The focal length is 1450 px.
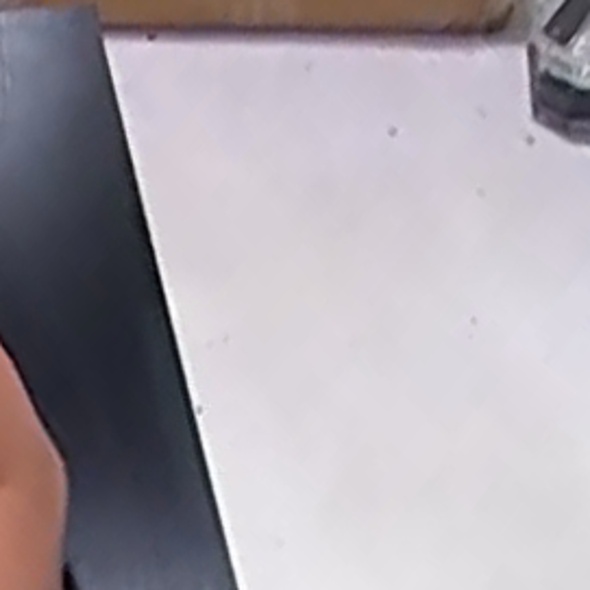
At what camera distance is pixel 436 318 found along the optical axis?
70.3cm

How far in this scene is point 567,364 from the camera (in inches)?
26.81

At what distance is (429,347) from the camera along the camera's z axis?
0.69m

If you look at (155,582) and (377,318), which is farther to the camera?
(377,318)

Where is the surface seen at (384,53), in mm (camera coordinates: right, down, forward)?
(56, -151, 899)

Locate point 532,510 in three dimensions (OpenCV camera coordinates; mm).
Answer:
(99, 89, 610)

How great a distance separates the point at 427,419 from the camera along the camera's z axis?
25.48 inches

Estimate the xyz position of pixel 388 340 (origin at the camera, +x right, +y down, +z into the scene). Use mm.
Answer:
(44, 21, 690)

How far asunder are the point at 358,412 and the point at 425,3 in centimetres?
33.7

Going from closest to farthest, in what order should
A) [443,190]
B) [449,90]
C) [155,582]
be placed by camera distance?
[155,582] < [443,190] < [449,90]

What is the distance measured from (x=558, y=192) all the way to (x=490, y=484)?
0.781 ft

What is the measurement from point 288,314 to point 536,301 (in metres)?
0.12

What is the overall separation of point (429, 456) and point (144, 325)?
17.5cm

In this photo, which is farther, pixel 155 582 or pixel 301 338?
pixel 301 338

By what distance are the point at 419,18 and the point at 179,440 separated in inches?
19.40

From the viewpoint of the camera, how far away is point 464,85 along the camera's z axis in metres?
0.87

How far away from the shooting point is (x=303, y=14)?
91.4cm

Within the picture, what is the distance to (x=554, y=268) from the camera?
0.74 metres

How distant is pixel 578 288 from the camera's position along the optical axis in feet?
2.37

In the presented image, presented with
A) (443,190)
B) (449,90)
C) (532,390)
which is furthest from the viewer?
(449,90)

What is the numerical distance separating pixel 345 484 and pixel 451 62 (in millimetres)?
369

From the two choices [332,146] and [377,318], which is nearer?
[377,318]

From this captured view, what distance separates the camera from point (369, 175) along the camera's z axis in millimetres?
791
